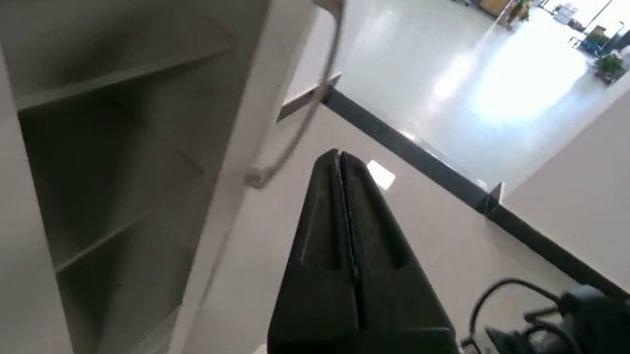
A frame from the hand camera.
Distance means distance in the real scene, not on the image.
Q: Could you work out the distance between the point at (627, 118) and the point at (538, 206)?
A: distance from the point at (627, 118) to the point at (538, 206) is roughly 0.337m
Q: So how far away from us is the point at (568, 161) in this picture?
A: The point at (568, 161) is at a depth of 1.027m.
Q: I'm checking: the point at (598, 192) further than 2m from the camera?
A: No
Q: Which is nearest the camera out of the point at (627, 118) and the point at (545, 238)?
A: Comparing the point at (627, 118) and the point at (545, 238), the smaller distance from the camera belongs to the point at (627, 118).
Q: Distance of the point at (561, 184) from the lens?
A: The range from the camera to the point at (561, 184) is 1.063m.
Q: How far apart are the point at (604, 234) and the point at (561, 184) in real space, point to point?
A: The Euclidean distance from the point at (604, 234) to the point at (561, 184) measures 0.202m.
Q: How far away from the viewer does the point at (538, 206) sit?
A: Seen from the camera, the point at (538, 206) lies at a depth of 1.123m.
Q: What's the depth to the point at (604, 234)?
A: From the lens, the point at (604, 234) is about 1.066m away.
